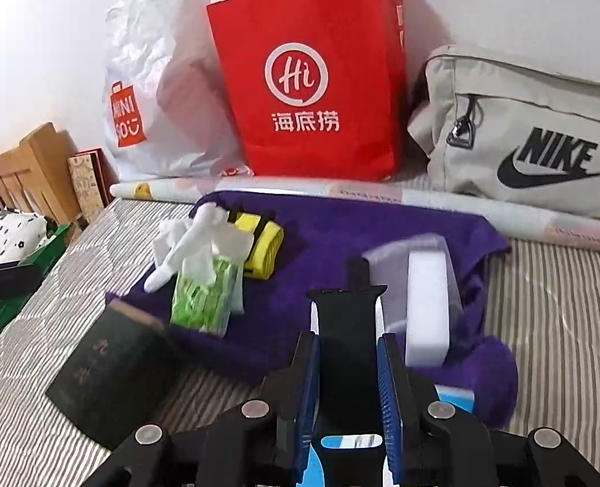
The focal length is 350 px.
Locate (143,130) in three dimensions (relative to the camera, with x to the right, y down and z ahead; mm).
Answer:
(-237, -166, 466)

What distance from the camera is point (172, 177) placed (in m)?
0.519

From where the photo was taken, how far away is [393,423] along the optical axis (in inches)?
2.91

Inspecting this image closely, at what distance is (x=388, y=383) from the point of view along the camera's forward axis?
3.52 inches

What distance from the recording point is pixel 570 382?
0.676 ft

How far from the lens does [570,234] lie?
11.48 inches

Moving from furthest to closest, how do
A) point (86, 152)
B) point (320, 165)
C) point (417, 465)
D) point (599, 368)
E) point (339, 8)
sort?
point (86, 152)
point (320, 165)
point (339, 8)
point (599, 368)
point (417, 465)

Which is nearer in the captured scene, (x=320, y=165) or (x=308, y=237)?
(x=308, y=237)

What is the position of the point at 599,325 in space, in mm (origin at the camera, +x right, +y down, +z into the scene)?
(278, 77, 232)

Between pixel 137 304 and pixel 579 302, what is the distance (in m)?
0.440

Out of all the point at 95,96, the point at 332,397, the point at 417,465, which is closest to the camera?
the point at 417,465

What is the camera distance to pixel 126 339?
259 millimetres

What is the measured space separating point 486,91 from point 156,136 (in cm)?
44.0

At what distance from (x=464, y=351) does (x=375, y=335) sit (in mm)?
142

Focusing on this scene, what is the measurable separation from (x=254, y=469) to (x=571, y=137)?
39.6cm

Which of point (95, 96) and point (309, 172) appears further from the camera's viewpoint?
point (95, 96)

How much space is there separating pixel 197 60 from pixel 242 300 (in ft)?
1.147

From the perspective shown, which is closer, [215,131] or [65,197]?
[215,131]

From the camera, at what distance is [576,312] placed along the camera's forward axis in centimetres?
25.2

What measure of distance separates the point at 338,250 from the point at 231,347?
0.160 m

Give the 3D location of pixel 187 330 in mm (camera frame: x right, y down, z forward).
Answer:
(-99, 74, 288)

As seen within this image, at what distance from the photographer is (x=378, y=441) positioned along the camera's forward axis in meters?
0.102

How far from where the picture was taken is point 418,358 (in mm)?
223
